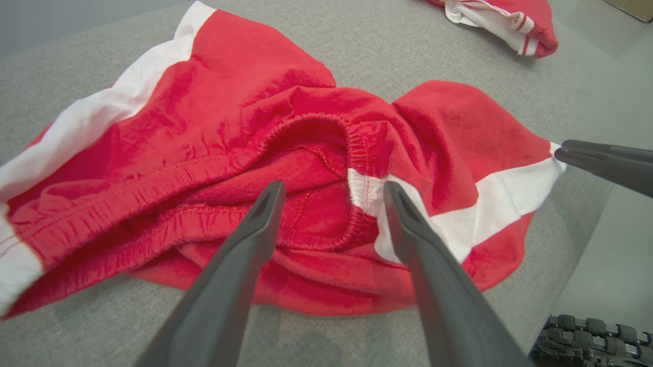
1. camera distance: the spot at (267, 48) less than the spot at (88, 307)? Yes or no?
No.
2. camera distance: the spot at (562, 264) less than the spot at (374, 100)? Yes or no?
No.
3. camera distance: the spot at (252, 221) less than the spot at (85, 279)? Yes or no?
Yes.
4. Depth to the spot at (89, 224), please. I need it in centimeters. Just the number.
10.1
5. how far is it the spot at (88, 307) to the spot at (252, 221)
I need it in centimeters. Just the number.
11.6
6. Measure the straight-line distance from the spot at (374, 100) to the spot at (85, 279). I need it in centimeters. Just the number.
17.6
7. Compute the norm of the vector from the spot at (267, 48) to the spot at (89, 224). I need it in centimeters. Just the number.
16.3
